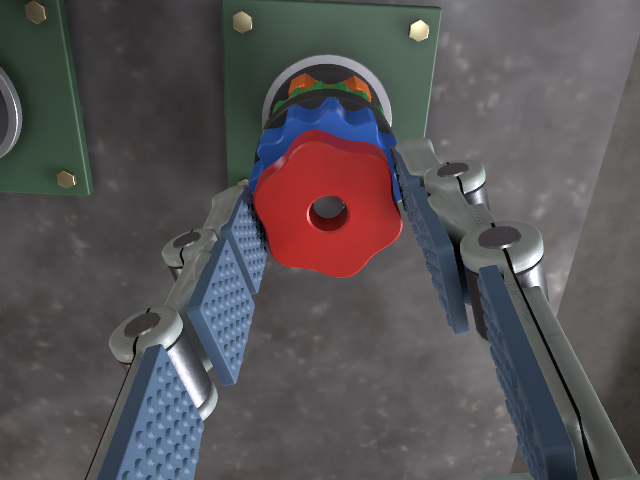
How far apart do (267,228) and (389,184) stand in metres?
0.042

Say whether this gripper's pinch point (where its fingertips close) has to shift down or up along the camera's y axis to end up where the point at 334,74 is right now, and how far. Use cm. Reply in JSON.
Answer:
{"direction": "up", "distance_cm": 7.1}

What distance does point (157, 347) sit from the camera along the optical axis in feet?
0.368

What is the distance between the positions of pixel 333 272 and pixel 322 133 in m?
0.047

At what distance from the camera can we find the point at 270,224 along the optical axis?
17.9 cm

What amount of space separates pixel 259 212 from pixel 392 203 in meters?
0.043

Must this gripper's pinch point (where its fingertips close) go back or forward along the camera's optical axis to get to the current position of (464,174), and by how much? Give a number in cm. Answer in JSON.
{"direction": "back", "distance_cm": 3.0}

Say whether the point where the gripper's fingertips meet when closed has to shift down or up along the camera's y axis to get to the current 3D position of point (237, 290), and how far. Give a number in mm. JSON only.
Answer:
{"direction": "down", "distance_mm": 19}

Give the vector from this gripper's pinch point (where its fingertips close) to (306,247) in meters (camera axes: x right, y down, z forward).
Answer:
(-0.007, 0.008, 0.012)

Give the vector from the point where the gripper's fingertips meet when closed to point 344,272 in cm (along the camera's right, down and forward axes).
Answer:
(0.6, 1.7, 1.7)

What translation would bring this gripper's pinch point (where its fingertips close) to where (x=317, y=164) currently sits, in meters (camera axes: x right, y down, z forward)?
(-0.003, -0.018, -0.001)

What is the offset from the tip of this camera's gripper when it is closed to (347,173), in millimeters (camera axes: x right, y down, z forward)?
(6, -15, 0)

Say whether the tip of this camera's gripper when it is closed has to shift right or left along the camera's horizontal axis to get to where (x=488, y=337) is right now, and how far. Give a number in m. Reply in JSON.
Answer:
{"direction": "right", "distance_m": 0.031}

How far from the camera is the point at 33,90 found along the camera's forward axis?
11.35 inches

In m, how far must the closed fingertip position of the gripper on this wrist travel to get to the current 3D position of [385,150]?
0.039

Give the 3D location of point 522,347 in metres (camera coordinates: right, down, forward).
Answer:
(0.031, 0.016, 0.083)

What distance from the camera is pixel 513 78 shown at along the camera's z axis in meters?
0.292

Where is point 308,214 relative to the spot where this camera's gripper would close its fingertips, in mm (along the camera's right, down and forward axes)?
(-6, -3, 7)

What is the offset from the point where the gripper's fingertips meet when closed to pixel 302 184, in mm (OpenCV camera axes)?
(-8, -12, 2)

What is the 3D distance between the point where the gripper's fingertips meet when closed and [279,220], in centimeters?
1.8
